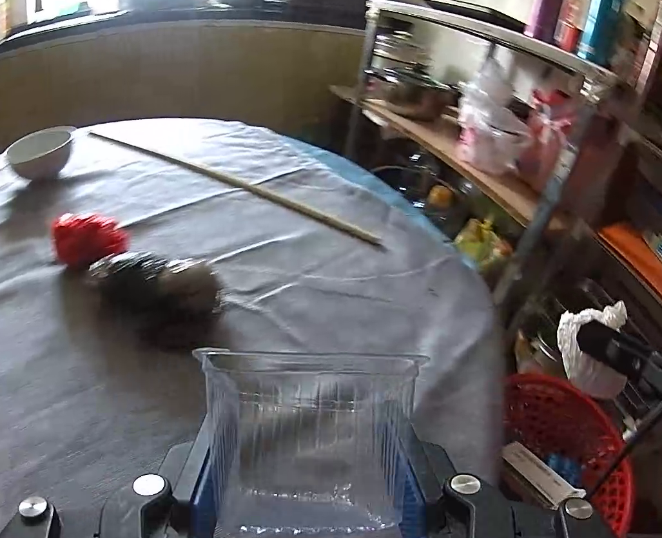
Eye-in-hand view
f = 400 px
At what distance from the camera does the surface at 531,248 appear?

632 mm

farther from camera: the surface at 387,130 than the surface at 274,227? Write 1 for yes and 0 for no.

1

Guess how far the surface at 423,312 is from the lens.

374 mm

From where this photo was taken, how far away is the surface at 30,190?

437 mm

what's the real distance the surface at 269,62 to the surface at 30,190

1219 mm

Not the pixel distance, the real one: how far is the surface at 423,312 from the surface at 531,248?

377 mm

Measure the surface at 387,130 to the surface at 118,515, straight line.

1292 mm

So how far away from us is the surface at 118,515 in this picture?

58 mm

